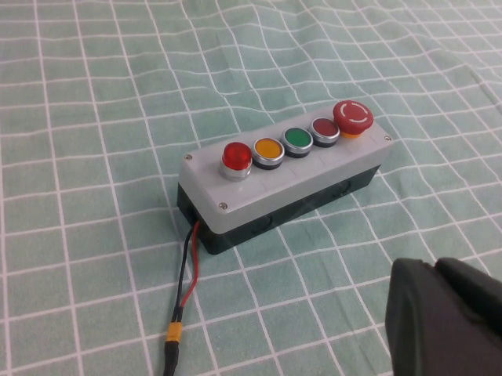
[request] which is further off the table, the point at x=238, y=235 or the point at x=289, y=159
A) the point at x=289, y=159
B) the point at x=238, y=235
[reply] A)
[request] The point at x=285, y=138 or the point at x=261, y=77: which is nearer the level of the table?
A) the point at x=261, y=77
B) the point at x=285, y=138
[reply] A)
